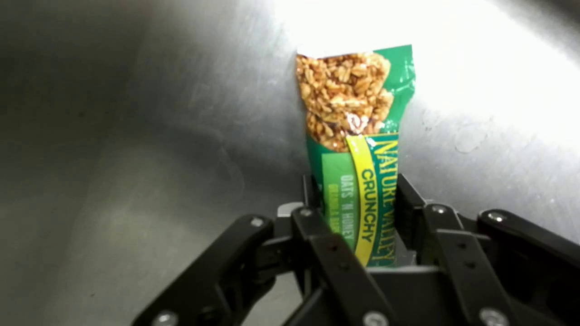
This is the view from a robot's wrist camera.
From the lens, the spot at x=2, y=143 is about 6 inches away.
The range from the camera to the spot at x=440, y=94 is 6 inches.
The camera is separated from the spot at x=421, y=219 by 5 inches.
Measured from the camera, the spot at x=94, y=163 is 6 inches away.
From the viewpoint of this photo, the spot at x=207, y=34 is 6 inches away.
In this image, the depth of the spot at x=45, y=179 is roughly 6 inches.
